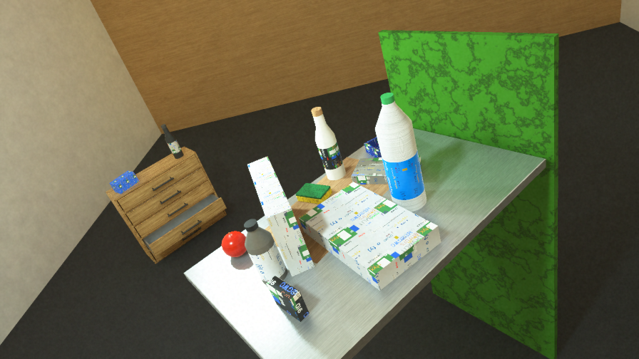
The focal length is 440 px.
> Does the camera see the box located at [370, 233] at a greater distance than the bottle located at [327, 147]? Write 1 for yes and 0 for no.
0
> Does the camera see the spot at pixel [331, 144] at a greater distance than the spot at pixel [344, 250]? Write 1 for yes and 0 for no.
1
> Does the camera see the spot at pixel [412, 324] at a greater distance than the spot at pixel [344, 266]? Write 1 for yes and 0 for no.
1
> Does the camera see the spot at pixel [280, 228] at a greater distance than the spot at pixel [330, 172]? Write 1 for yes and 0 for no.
0
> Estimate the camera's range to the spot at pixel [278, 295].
0.949 m
